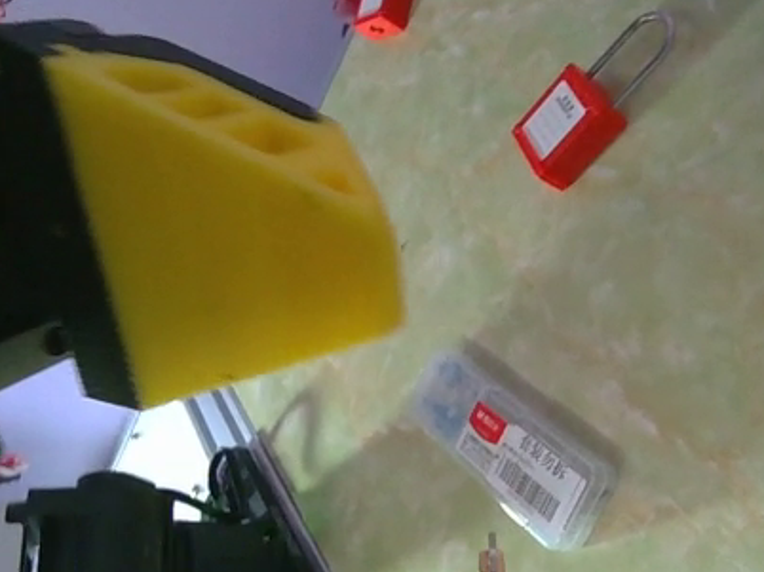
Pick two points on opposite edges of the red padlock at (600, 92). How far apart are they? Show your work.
Real size: about 9.3 cm
Edges: (531, 166), (672, 17)
Apparent size = sqrt((672 - 531)^2 + (166 - 17)^2) = 205 px
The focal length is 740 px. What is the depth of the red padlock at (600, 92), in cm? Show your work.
Distance from the camera = focal length * real size / apparent size = 740 * 9.3 / 205 = 33.6 cm
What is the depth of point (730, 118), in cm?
30.3
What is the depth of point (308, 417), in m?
0.488
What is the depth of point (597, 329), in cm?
33.0
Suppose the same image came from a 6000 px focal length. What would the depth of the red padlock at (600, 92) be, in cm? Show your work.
Distance from the camera = focal length * real size / apparent size = 6000 * 9.3 / 205 = 272.2 cm
